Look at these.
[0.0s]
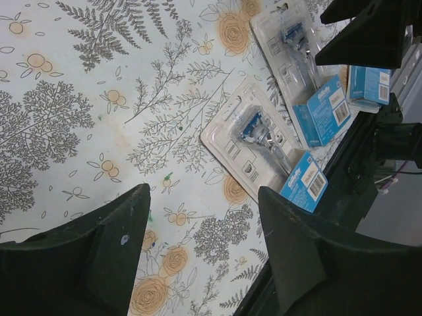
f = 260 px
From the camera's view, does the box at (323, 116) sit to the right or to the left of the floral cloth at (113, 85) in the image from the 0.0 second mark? right
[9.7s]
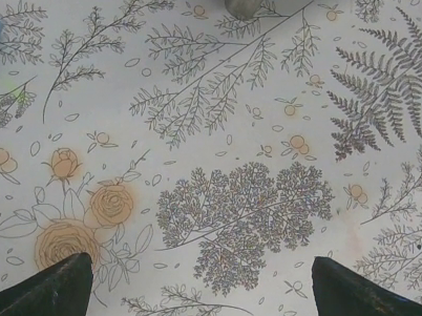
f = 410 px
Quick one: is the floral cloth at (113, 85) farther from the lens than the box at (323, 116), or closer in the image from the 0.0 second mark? closer
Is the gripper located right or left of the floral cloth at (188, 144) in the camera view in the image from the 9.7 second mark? right
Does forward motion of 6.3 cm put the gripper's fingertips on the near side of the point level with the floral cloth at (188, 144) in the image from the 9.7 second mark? yes
